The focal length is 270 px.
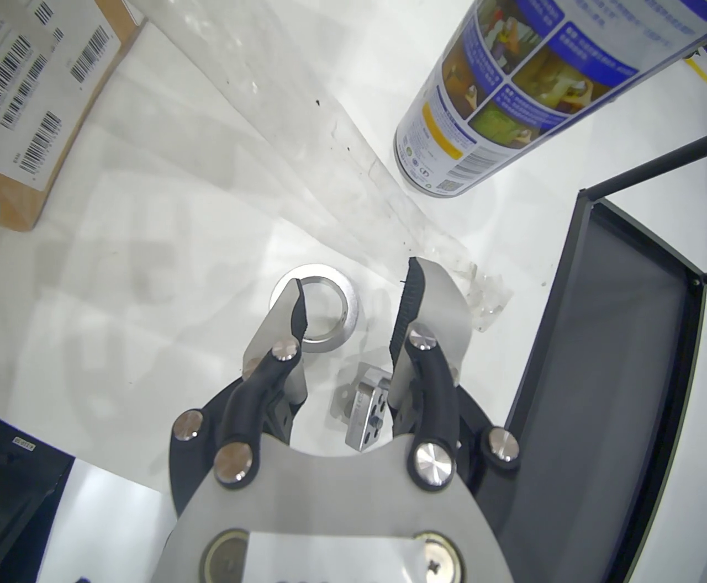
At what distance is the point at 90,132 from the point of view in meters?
0.144

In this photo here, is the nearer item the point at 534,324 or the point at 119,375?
the point at 119,375

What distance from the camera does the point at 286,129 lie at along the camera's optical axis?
16.1 centimetres

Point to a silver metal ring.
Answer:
(349, 315)

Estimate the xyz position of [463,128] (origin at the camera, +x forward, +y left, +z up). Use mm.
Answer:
(112, -52, 67)

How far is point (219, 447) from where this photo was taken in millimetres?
61

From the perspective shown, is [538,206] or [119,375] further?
[538,206]

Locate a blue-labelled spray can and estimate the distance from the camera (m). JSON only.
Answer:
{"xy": [496, 100], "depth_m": 0.092}

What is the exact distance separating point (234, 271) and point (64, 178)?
112 millimetres

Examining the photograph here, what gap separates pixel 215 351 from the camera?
0.149 meters

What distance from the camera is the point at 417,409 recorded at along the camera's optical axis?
0.230ft

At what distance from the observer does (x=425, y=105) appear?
0.125 m

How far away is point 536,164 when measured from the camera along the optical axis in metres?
0.186

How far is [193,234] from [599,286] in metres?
0.599

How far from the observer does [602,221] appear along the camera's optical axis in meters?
0.432

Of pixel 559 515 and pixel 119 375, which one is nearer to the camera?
pixel 119 375

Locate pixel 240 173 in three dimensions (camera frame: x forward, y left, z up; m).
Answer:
(0.156, 0.061, 0.064)

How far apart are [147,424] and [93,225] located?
0.380 ft

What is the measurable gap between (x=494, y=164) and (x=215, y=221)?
6.03 inches
